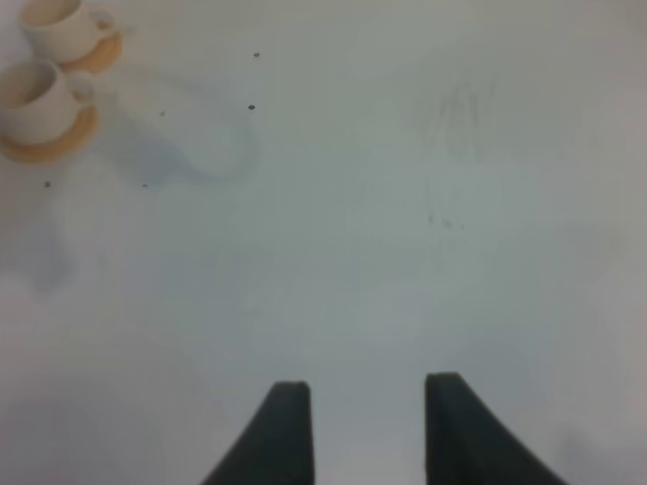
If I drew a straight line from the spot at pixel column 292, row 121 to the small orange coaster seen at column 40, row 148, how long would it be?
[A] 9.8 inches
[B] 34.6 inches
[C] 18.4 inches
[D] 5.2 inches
D
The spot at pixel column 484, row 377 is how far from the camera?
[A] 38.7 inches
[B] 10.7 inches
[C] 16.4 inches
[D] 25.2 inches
B
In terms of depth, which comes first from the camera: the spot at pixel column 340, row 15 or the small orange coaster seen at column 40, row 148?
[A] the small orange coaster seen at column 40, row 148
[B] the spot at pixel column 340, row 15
A
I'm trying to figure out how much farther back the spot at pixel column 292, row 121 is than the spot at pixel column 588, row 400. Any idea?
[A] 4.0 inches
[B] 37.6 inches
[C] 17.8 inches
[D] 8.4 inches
A
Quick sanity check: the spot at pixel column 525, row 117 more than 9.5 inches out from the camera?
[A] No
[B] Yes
B
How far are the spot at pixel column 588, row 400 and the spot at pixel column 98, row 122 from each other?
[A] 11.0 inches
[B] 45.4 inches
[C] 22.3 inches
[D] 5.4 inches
A
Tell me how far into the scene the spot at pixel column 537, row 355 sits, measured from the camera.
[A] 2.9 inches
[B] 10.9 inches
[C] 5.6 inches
B
